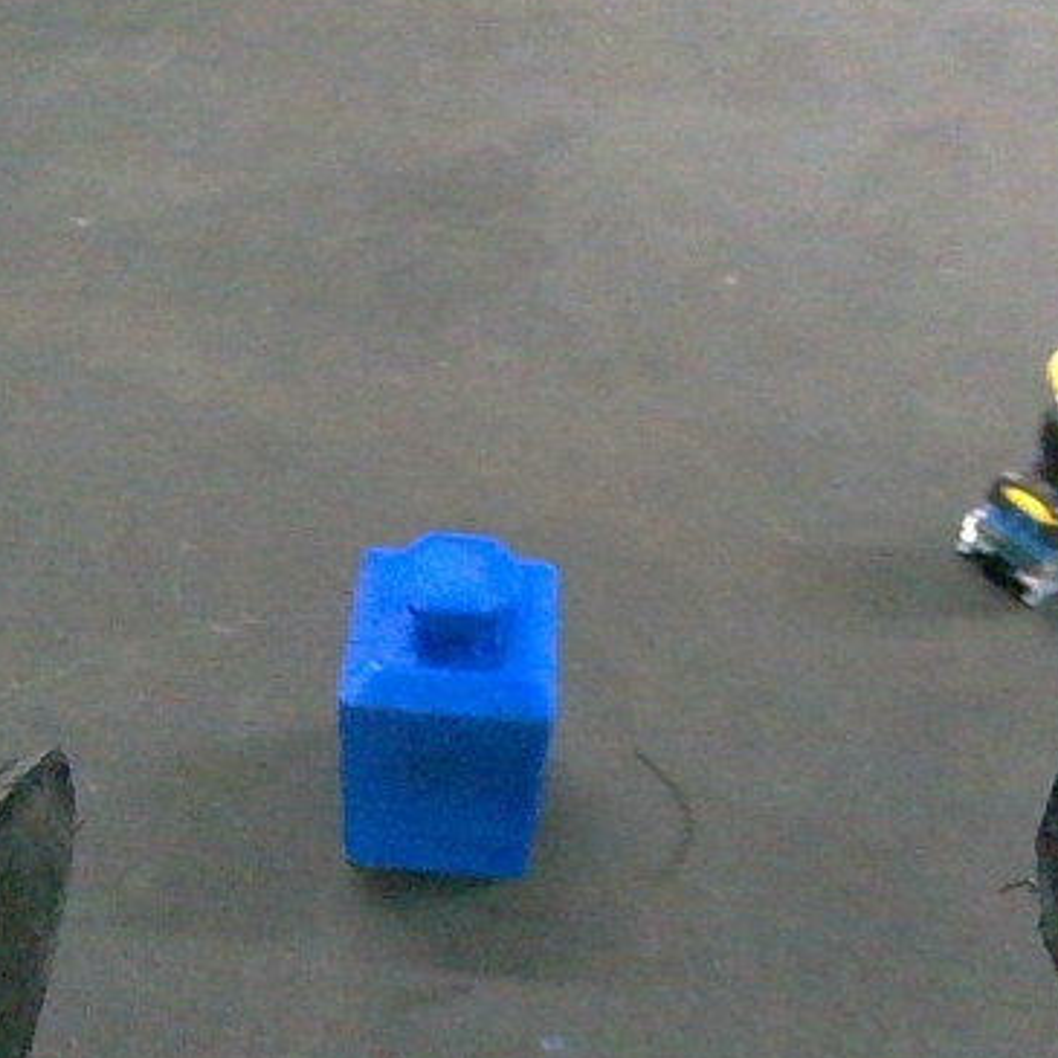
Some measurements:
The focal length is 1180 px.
[request] What depth would a depth sensor at the camera report for the blue bin?
Options: 251 mm | 114 mm | 52 mm
[reply] 251 mm
[request] Check whether the width of the blue bin is under 28 mm.
Options: Yes | No
[reply] No
